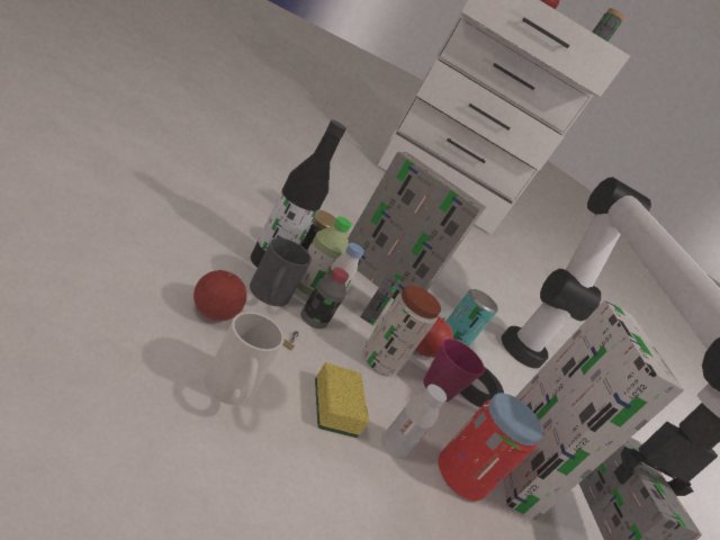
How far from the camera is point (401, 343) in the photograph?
2.681 ft

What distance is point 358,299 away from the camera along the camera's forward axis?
1020mm

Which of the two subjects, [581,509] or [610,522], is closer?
[610,522]

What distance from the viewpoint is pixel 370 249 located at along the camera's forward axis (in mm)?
1095

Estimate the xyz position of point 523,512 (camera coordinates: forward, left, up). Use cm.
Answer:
(74.5, -24.6, -36.4)

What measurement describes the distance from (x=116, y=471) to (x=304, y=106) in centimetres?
183.1

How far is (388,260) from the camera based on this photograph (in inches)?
42.58

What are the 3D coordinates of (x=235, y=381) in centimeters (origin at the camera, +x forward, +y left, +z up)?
(62.2, 15.6, -14.0)

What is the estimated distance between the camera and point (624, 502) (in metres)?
0.70

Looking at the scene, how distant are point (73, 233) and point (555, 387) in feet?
2.58

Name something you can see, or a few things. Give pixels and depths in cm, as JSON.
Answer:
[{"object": "box", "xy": [636, 503], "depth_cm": 67.8}, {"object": "bottle", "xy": [300, 195], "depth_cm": 85.6}, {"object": "jar", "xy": [489, 447], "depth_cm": 66.8}, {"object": "sponge", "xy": [340, 401], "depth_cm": 69.3}]

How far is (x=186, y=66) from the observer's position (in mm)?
1726

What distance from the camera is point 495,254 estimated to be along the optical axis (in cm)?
173.8

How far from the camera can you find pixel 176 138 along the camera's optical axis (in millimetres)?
1212

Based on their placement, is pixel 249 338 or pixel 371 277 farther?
pixel 371 277

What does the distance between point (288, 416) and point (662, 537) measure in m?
0.51

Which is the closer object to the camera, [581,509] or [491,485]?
[491,485]

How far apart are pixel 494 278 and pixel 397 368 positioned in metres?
0.78
